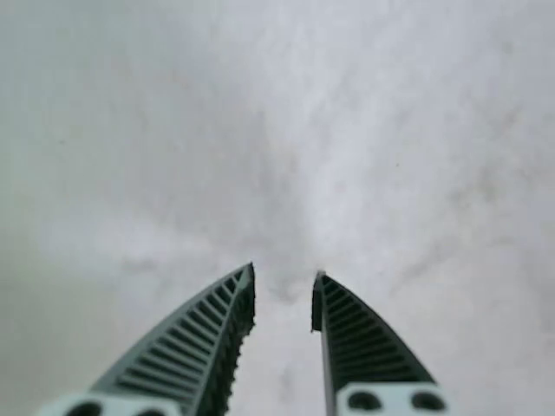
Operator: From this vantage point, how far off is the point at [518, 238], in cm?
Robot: 13.2
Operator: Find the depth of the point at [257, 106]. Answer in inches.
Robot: 4.6
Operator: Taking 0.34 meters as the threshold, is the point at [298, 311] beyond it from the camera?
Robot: no
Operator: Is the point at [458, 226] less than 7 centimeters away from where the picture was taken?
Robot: no
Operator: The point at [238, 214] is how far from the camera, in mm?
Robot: 128
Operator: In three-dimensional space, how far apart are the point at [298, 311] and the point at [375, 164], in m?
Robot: 0.057
